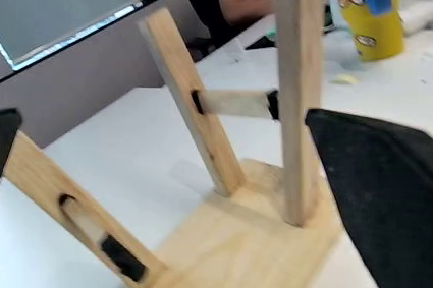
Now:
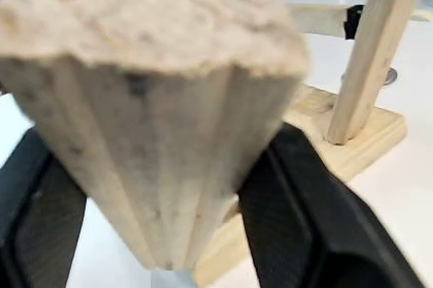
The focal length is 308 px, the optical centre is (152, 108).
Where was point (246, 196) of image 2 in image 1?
on the gripper
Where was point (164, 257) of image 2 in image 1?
out of view
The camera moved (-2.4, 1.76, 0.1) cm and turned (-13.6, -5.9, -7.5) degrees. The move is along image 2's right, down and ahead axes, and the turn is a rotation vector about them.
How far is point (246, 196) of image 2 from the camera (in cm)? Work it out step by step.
Match in image 1: it moves with the camera, so can't triangulate
Depth ≈ 8.1 cm
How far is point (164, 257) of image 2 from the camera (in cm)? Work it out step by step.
Match in image 1: out of view, so can't triangulate
Depth ≈ 12.6 cm
